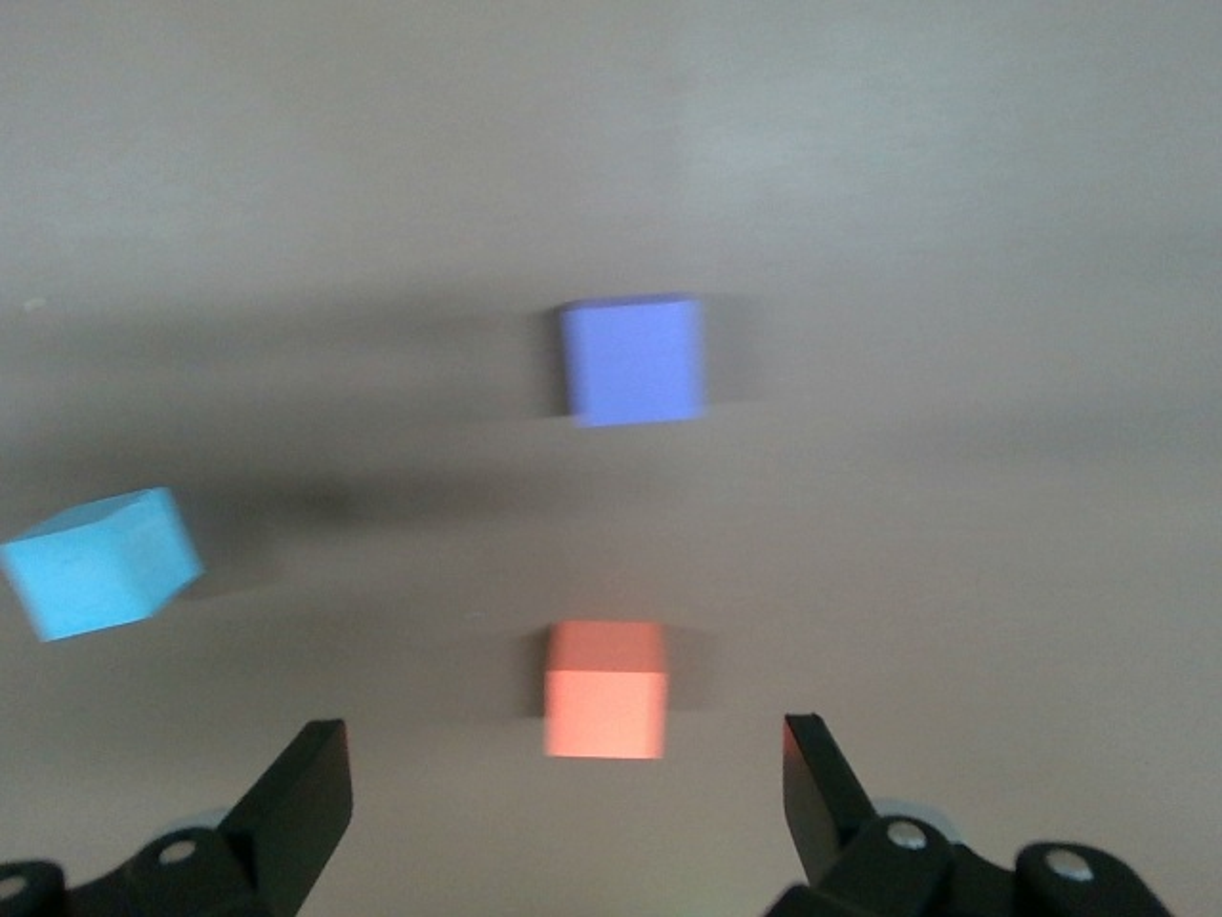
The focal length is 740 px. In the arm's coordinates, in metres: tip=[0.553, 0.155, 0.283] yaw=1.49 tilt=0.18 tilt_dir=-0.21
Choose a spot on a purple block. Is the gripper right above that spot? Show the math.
Purple block: pixel (634, 360)
Where the gripper would land: (603, 418)
Gap right in the image ≈ 0.018 m
Gap up in the image ≈ 0.045 m
Image right, in the arm's axes = (cos(yaw), sin(yaw)) = (cos(1.49), sin(1.49)) = (0.081, 0.997)
Image up, in the arm's axes = (-sin(yaw), cos(yaw)) = (-0.997, 0.081)
Move = gap right × image right + gap up × image up = 0.018 × (0.081, 0.997) + 0.045 × (-0.997, 0.081) = (-0.043, 0.022) m
Target = tip + move = (0.553, 0.155) + (-0.043, 0.022) = (0.510, 0.177) m
Length of the move = √((-0.043)² + 0.022²) = 0.048 m
Lined up (within 0.02 m)? 0.048 ≥ 0.02, so no
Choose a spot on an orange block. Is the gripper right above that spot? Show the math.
Orange block: pixel (606, 690)
Where the gripper would land: (603, 418)
Gap right in the image ≈ 0.000 m
Gap up in the image ≈ -0.150 m
Image right, in the arm's axes = (cos(yaw), sin(yaw)) = (cos(1.49), sin(1.49)) = (0.081, 0.997)
Image up, in the arm's axes = (-sin(yaw), cos(yaw)) = (-0.997, 0.081)
Move = gap right × image right + gap up × image up = 0.000 × (0.081, 0.997) + (-0.150) × (-0.997, 0.081) = (0.150, -0.012) m
Target = tip + move = (0.553, 0.155) + (0.150, -0.012) = (0.703, 0.143) m
Length of the move = √(0.150² + (-0.012)²) = 0.150 m
Lined up (within 0.02 m)? 0.150 ≥ 0.02, so no
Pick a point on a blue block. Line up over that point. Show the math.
Blue block: pixel (100, 562)
Where the gripper would land: (603, 418)
Gap right in the image ≈ -0.273 m
Gap up in the image ≈ -0.059 m
Image right, in the arm's axes = (cos(yaw), sin(yaw)) = (cos(1.49), sin(1.49)) = (0.081, 0.997)
Image up, in the arm's axes = (-sin(yaw), cos(yaw)) = (-0.997, 0.081)
Move = gap right × image right + gap up × image up = -0.273 × (0.081, 0.997) + (-0.059) × (-0.997, 0.081) = (0.037, -0.277) m
Target = tip + move = (0.553, 0.155) + (0.037, -0.277) = (0.590, -0.122) m
Length of the move = √(0.037² + (-0.277)²) = 0.279 m
Already lined up (within 0.02 m)? 0.279 ≥ 0.02, so no
